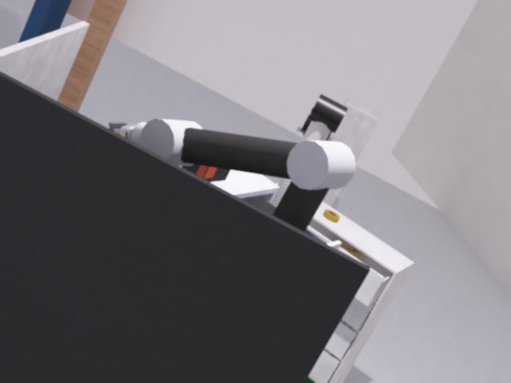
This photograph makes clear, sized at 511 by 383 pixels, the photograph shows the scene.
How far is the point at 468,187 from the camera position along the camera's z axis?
686.6cm

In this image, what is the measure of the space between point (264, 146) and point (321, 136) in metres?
0.691

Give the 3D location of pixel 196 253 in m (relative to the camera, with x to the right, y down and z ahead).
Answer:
(-0.114, 0.120, 1.929)

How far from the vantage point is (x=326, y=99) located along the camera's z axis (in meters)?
2.642

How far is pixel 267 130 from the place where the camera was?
6838 millimetres

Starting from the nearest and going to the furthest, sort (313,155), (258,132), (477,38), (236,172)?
(313,155) → (236,172) → (258,132) → (477,38)

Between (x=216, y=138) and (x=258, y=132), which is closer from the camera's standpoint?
(x=216, y=138)

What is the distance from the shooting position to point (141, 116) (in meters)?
5.874

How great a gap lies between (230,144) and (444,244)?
4.588 m

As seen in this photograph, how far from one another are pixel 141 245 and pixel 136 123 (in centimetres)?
383.8

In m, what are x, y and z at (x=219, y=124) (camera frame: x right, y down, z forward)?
(-0.232, -0.440, 6.460)

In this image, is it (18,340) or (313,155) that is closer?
(313,155)

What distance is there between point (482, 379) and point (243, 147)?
313.3 cm

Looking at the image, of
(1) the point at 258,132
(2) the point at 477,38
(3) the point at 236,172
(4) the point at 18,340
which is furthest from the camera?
(2) the point at 477,38

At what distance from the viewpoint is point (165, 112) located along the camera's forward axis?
6.140 meters

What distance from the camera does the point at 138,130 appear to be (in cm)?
215.6

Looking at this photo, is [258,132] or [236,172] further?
[258,132]

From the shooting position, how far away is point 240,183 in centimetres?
255.5

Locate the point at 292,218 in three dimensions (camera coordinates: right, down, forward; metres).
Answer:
(0.074, 0.053, 1.979)

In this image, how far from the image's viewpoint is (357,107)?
482.7 centimetres

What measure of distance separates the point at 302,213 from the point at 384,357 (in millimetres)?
2631

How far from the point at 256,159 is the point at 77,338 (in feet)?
1.700

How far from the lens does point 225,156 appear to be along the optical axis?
6.592 feet
